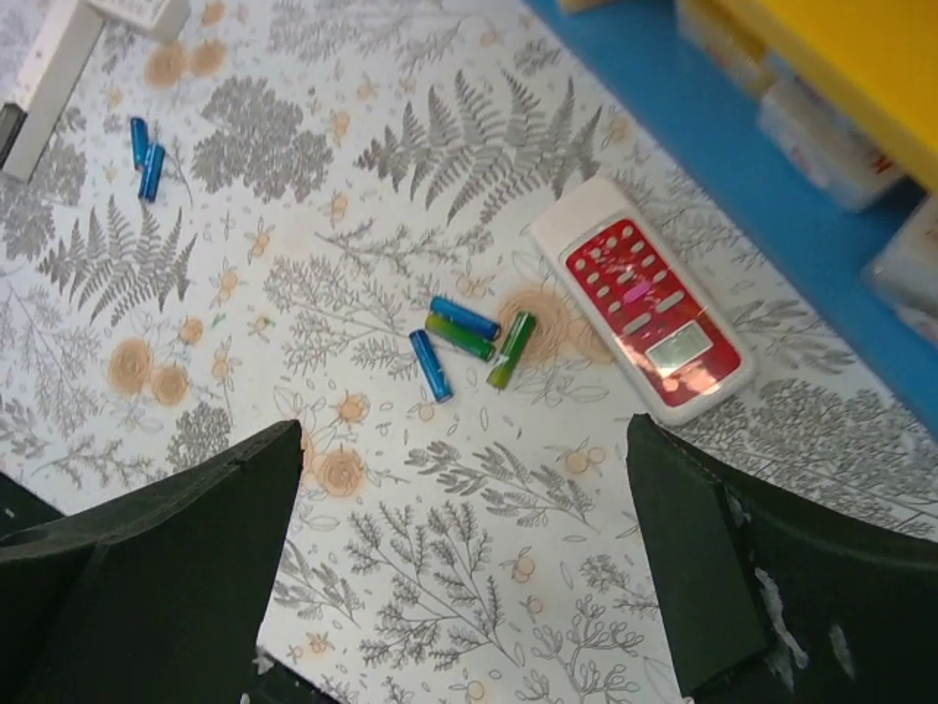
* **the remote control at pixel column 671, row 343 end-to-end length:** 13.3 centimetres
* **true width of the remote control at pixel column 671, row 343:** 5.2 centimetres
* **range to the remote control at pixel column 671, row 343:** 27.9 centimetres
